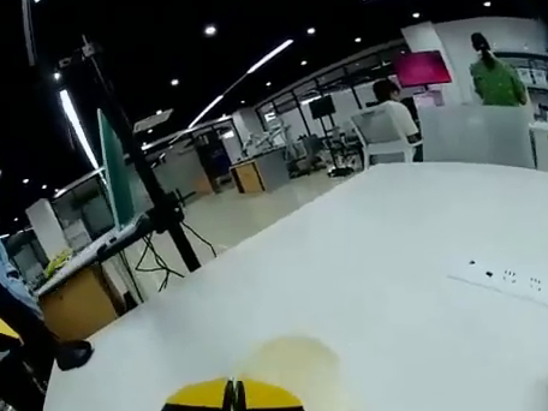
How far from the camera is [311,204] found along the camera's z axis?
2.320 feet

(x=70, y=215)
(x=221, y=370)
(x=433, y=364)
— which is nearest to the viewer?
(x=433, y=364)

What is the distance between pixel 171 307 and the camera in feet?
1.311

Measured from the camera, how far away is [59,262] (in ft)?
4.941

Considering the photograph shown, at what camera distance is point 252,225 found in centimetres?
343.6

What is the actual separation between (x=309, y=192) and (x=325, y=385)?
397.1cm

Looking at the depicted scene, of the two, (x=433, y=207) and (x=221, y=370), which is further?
(x=433, y=207)

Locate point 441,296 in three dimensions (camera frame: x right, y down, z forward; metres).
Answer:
(0.195, 0.087, 0.228)

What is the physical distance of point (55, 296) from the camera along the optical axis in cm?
118.5

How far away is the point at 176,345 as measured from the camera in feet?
0.945

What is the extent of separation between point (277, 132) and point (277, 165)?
92.4cm

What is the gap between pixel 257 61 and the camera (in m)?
4.250

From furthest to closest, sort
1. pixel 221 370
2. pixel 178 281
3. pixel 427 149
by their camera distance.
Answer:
pixel 427 149 → pixel 178 281 → pixel 221 370

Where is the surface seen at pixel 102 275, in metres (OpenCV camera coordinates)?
(-1.371, 0.518, 1.638)

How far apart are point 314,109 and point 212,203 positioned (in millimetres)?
3018

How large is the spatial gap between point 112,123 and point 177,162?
234.15 inches

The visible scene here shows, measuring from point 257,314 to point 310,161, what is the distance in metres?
5.524

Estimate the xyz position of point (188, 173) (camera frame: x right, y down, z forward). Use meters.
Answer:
(-2.109, -0.852, 6.078)

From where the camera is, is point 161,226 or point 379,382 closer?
point 379,382

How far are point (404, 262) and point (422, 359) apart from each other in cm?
16.5

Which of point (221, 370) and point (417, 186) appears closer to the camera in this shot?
point (221, 370)

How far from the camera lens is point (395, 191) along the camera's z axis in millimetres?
596

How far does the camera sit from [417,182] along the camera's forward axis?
61.9 cm
